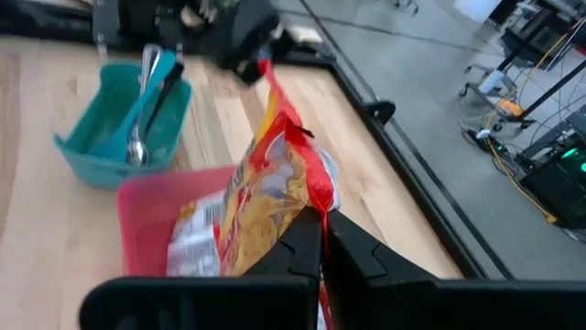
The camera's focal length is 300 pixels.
Operator: Would you say the spot at pixel [425, 175] is behind the spot at pixel [565, 38], depth-wise, from the camera's view? True or false?
Robot: False
Operator: Which is more close to camera, the spot at pixel [444, 192] or the spot at pixel [49, 244]?
Robot: The spot at pixel [49, 244]
Operator: farther from camera: the spot at pixel [491, 91] than the spot at pixel [568, 174]? True or false?
Robot: True
Operator: What's the distance from my viewpoint to the spot at pixel [465, 89] in m? A rough figure will do.
Robot: 3.3 m
Operator: If I drew a straight line from the spot at pixel [568, 174] to the spot at pixel [491, 91], how long would it be in m? A rough figure will do.
Robot: 1.3 m
